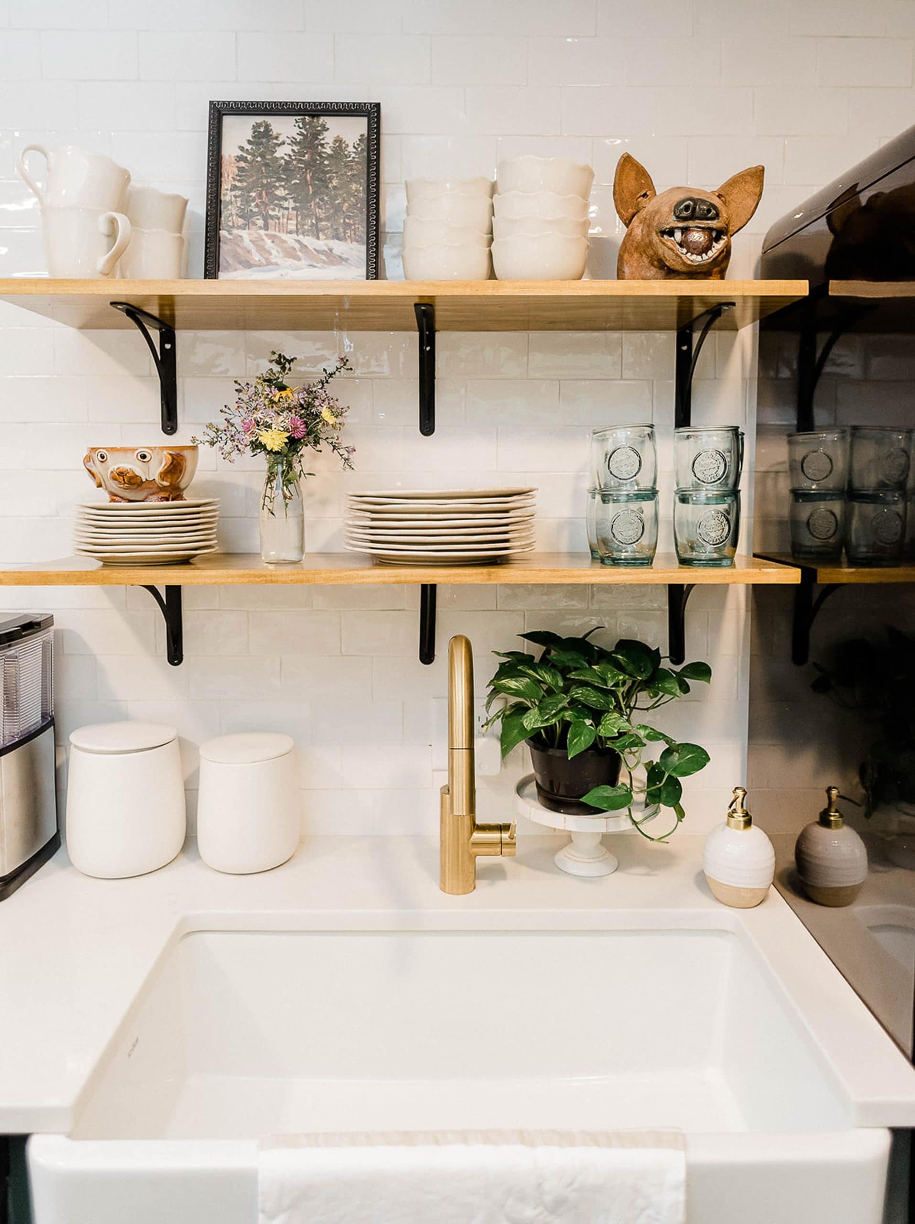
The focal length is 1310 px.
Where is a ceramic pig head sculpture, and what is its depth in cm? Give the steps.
Pixel: (679, 224)
Endpoints: (625, 234), (755, 211)
Size in the image = √((755 − 625)² + (234 − 211)²) = 132 px
True size ≈ 17.0 cm
Depth = focal length × true size ÷ size in the image = 1310 × 17.0 ÷ 132 = 168.7 cm
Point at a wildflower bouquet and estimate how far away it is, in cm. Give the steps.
Pixel: (280, 426)
Endpoints: (224, 458), (348, 366)
Size in the image = √((348 − 224)² + (458 − 366)²) = 154 px
True size ≈ 20.5 cm
Depth = focal length × true size ÷ size in the image = 1310 × 20.5 ÷ 154 = 174.4 cm
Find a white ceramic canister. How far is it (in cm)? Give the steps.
Pixel: (123, 798)
Endpoints: (119, 878), (129, 722)
Size in the image = √((129 − 119)² + (878 − 722)²) = 156 px
True size ≈ 21.7 cm
Depth = focal length × true size ÷ size in the image = 1310 × 21.7 ÷ 156 = 182.2 cm
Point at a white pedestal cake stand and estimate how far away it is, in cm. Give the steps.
Pixel: (577, 830)
Endpoints: (515, 791), (618, 863)
Size in the image = √((618 − 515)² + (863 − 791)²) = 126 px
True size ≈ 17.7 cm
Depth = focal length × true size ÷ size in the image = 1310 × 17.7 ÷ 126 = 184.0 cm
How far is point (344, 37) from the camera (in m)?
1.862
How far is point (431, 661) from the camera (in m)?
1.953
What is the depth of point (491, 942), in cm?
175.8
